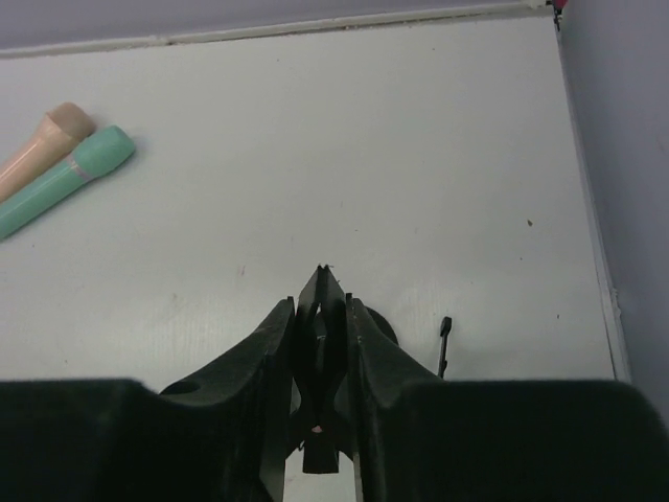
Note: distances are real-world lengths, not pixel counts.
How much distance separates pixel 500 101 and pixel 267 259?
1.113ft

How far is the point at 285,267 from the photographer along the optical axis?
18.56 inches

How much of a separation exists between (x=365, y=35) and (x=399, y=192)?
0.734ft

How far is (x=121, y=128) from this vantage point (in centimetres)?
53.1

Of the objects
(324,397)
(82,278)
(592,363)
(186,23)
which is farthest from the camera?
(186,23)

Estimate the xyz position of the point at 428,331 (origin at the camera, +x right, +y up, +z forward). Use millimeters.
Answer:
(98, -84, 443)

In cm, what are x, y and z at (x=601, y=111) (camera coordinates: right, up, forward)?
(31.0, 16.7, 47.6)

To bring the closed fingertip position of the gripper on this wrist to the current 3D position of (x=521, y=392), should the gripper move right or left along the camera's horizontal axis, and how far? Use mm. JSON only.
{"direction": "right", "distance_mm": 21}

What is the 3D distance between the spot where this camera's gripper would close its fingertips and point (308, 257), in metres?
0.32

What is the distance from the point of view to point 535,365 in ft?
1.40

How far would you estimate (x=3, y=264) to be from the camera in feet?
1.64

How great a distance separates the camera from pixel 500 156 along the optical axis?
48.0 cm

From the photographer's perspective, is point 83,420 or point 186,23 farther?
point 186,23

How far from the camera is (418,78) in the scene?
1.679 ft

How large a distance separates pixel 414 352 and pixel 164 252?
31.1cm

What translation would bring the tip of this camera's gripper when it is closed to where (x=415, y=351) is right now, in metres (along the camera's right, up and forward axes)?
(0.090, -0.086, 0.290)

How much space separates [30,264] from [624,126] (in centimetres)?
70.9

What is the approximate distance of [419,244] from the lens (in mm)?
465

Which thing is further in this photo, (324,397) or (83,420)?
(324,397)

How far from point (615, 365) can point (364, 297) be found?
0.27m

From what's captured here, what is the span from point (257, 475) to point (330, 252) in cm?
39.9

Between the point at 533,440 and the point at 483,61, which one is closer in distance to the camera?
the point at 533,440

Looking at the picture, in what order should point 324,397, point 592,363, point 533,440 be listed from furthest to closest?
point 592,363 > point 324,397 > point 533,440

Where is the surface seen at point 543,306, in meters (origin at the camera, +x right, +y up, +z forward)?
(0.221, -0.058, 0.439)

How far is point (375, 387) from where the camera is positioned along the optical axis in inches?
2.77

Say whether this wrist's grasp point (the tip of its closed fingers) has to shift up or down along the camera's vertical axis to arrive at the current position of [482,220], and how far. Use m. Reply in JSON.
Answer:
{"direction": "up", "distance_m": 0.057}

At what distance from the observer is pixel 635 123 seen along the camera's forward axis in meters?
0.43
